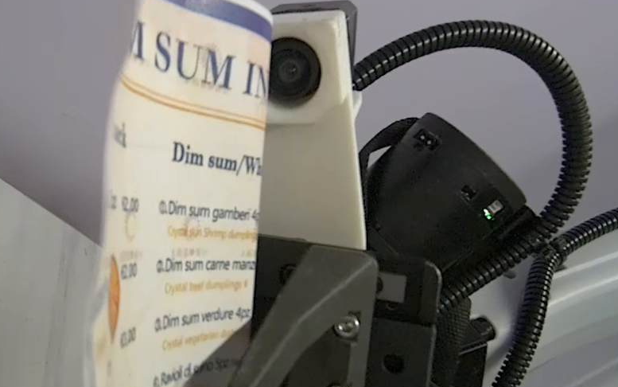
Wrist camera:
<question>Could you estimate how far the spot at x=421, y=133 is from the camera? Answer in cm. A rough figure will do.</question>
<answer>Its depth is about 27 centimeters.</answer>
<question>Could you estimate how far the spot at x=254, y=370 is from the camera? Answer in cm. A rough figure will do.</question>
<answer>Its depth is about 13 centimeters.</answer>
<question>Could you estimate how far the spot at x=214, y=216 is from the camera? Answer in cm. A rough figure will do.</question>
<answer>Its depth is about 12 centimeters.</answer>
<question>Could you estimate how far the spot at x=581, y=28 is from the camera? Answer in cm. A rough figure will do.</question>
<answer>Its depth is about 67 centimeters.</answer>
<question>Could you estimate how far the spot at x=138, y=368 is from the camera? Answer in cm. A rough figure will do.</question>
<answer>Its depth is about 9 centimeters.</answer>
